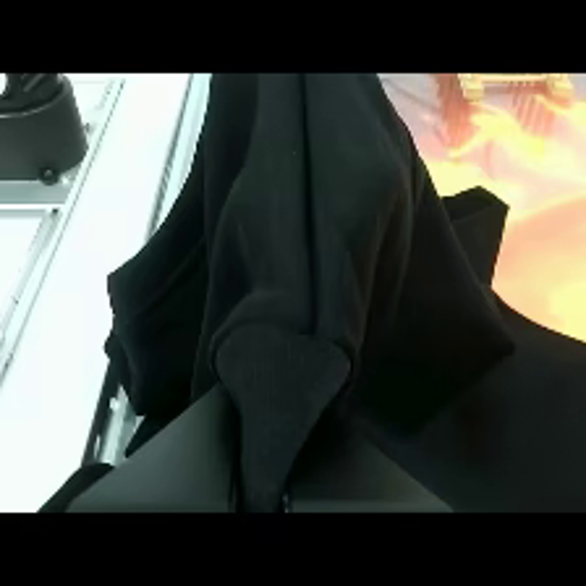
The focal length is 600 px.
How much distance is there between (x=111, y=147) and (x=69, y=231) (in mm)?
152

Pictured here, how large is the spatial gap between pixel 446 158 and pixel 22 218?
1.453ft

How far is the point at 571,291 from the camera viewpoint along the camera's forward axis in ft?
1.613

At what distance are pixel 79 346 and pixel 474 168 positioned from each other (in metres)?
0.436

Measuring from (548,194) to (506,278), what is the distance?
136mm

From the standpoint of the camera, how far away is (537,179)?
0.604 metres

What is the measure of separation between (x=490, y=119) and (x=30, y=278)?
0.531 m

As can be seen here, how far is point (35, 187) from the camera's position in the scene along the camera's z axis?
623 mm

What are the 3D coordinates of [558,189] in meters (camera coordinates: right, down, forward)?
(0.298, -0.132, 0.589)

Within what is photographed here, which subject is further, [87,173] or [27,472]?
[87,173]

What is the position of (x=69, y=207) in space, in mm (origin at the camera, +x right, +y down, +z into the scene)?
(-184, -116, 597)

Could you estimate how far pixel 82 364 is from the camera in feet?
1.514

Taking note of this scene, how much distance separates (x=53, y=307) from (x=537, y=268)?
0.413 meters

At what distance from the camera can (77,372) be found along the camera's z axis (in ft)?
1.496

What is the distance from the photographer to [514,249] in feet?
1.752

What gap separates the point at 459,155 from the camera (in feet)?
2.109

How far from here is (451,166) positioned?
24.81 inches

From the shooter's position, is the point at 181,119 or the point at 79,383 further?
the point at 181,119

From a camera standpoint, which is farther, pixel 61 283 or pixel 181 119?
pixel 181 119

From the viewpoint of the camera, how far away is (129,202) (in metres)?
0.604

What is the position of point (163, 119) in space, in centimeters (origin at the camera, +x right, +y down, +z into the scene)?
(-10.9, -24.8, 72.3)
